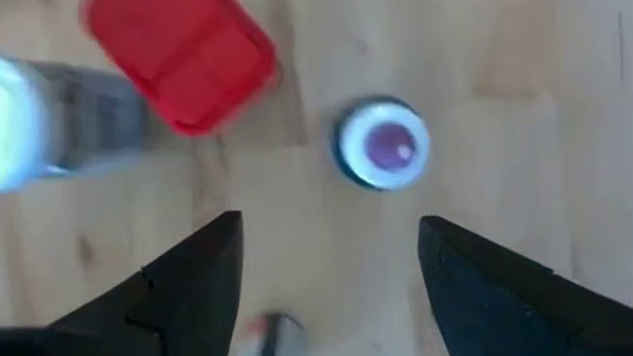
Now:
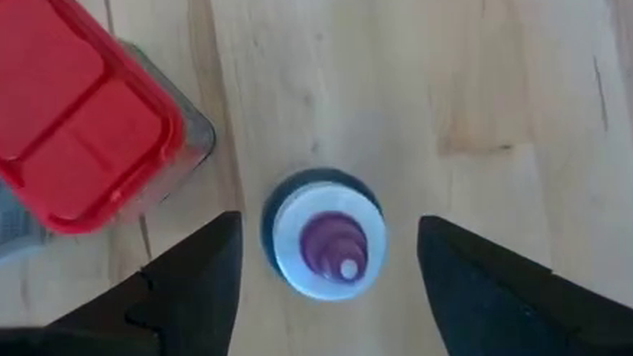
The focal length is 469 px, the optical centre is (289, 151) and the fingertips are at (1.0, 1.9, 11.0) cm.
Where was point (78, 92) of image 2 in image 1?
[199, 30]
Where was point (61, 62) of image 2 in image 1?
[189, 8]
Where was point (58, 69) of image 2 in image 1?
[187, 13]
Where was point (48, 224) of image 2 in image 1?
[175, 127]
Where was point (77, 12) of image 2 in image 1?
out of view
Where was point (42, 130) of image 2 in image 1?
[171, 57]
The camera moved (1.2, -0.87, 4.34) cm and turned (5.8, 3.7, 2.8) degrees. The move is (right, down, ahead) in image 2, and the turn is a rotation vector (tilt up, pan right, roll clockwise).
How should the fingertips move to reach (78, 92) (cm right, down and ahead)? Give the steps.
In image 1: (199, 30)
Lens distortion: small
Corrected for the turn = (199, 30) rotated by (-5.8, -3.7, -2.8) degrees = (165, 83)
Disparity in x = 165 - 78 = 87 px
Pixels from centre = 165 - 289 = -124 px
Depth = (focal length × move right - pixels from centre × move ahead) / disparity = (469 × 1.2 - (-124) × 4.34) / 87 = (562.8 - (-538.16)) / 87 = 1100.96 / 87 = 12.7 cm
Right of the camera = (x - centre x) × depth / focal length = (78 - 289) × 12.7 / 469 = -5.7 cm
Down from the camera = (y - centre y) × depth / focal length = (92 - 151) × 12.7 / 469 = -1.6 cm
Offset = (right, down, depth) - fingertips = (-5.7, -1.6, 12.7) - (1.0, 1.9, 11.0) = (-6.7, -3.5, 1.7) cm
If I closed now, would that point be between the fingertips? no
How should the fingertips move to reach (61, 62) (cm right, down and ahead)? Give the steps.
In image 1: (189, 8)
Lens distortion: small
Corrected for the turn = (189, 8) rotated by (-5.8, -3.7, -2.8) degrees = (154, 62)
Disparity in x = 154 - 61 = 93 px
Pixels from centre = 154 - 289 = -135 px
Depth = (focal length × move right - pixels from centre × move ahead) / disparity = (469 × 1.2 - (-135) × 4.34) / 93 = (562.8 - (-585.9)) / 93 = 1148.7 / 93 = 12.4 cm
Right of the camera = (x - centre x) × depth / focal length = (61 - 289) × 12.4 / 469 = -6.0 cm
Down from the camera = (y - centre y) × depth / focal length = (62 - 151) × 12.4 / 469 = -2.4 cm
Offset = (right, down, depth) - fingertips = (-6.0, -2.4, 12.4) - (1.0, 1.9, 11.0) = (-7.0, -4.3, 1.4) cm
If I closed now, would that point be between the fingertips? no
